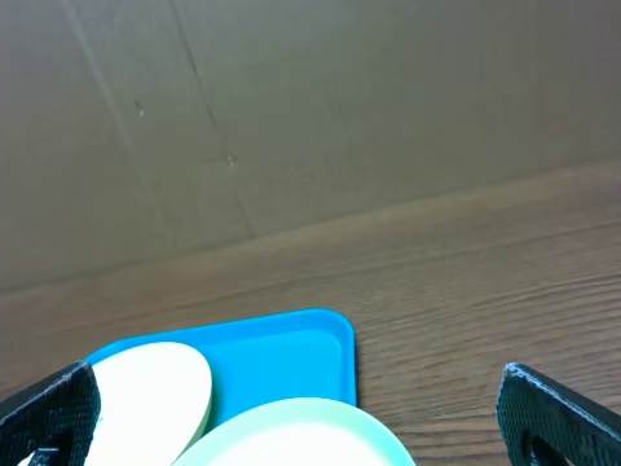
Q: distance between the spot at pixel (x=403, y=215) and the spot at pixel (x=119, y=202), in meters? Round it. Close to 0.44 m.
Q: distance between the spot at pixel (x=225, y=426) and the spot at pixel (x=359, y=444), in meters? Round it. Close to 0.10 m.
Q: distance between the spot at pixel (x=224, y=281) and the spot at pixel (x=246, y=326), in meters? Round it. Close to 0.14 m.
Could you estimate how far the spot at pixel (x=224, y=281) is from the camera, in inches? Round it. Estimated at 22 in.
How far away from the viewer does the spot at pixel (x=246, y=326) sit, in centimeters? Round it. 43 cm, roughly.
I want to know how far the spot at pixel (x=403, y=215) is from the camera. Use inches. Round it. 23 in.
